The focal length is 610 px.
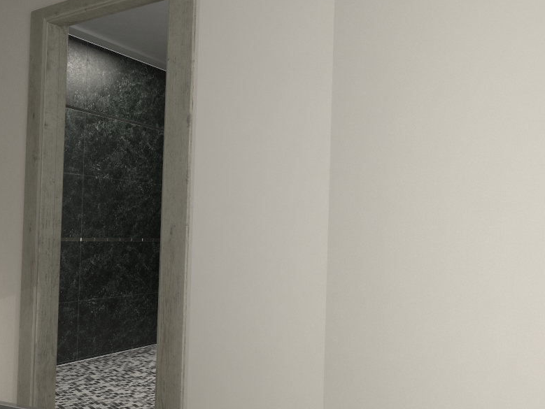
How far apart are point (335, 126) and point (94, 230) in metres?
3.61

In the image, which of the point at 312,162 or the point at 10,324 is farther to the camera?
the point at 10,324

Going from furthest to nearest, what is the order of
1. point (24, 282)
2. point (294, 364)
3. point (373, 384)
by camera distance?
point (24, 282) → point (294, 364) → point (373, 384)

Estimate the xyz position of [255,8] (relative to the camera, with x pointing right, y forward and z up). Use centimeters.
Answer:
(-7, 298, 93)

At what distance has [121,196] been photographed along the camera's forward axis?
604 cm

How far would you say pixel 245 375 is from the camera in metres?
2.90

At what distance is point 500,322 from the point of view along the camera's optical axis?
2169 mm

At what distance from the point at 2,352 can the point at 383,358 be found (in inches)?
110

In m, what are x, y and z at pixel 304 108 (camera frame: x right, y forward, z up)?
(0.15, 2.82, 0.44)

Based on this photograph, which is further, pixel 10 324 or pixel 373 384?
pixel 10 324

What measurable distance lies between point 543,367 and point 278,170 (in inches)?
56.9

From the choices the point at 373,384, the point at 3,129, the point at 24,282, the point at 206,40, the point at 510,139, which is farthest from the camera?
the point at 3,129

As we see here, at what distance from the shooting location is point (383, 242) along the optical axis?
99.4 inches

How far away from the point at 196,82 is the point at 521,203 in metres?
1.72

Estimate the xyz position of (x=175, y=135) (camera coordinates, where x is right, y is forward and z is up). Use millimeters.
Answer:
(-478, 3202, 343)

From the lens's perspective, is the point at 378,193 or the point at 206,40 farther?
the point at 206,40

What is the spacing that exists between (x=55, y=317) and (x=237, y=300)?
1656mm

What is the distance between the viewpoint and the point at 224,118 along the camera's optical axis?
3.04 m

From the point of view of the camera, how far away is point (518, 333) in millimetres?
2121

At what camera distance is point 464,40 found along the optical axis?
233cm

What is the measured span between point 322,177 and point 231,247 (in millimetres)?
576

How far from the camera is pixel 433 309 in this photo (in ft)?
7.73

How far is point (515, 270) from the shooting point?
2.14 metres
